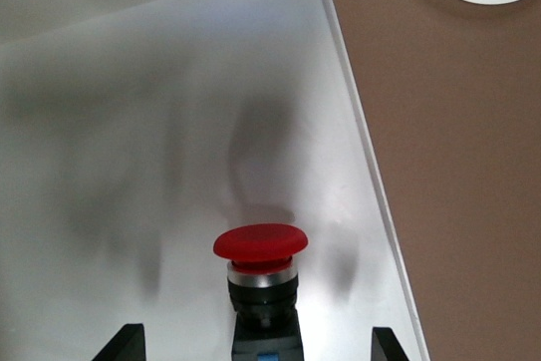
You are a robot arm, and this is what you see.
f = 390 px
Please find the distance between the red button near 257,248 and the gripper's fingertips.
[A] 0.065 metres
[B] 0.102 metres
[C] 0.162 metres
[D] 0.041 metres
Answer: [D]
